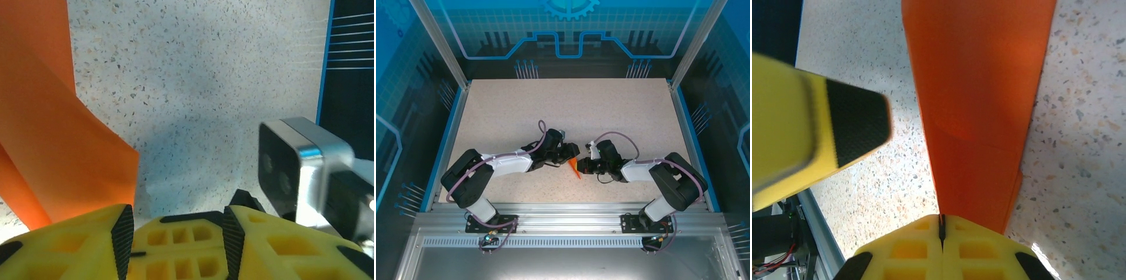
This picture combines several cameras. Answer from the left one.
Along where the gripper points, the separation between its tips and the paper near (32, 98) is 4 centimeters.
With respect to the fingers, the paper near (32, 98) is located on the left.
